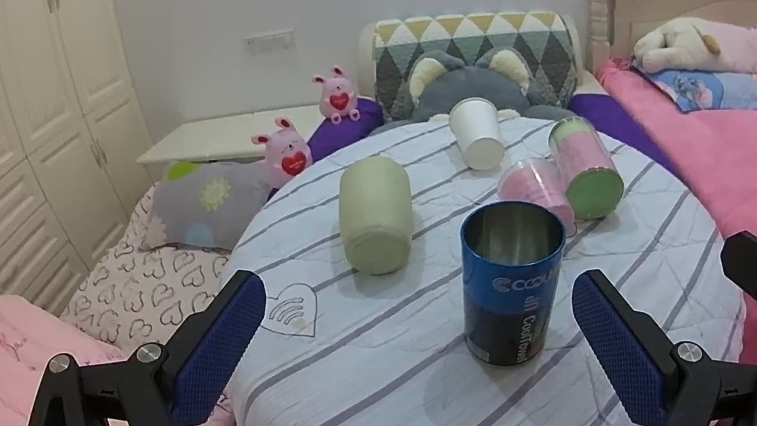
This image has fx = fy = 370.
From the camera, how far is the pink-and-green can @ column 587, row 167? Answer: Around 0.346 metres.
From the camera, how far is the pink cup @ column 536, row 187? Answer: Around 0.340 metres.
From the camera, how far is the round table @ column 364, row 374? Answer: Around 0.246 metres.
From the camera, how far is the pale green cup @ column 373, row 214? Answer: Around 0.326 metres.
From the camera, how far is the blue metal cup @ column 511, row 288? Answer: Around 0.199 metres.
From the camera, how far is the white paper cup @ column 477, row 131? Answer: Around 0.470 metres.
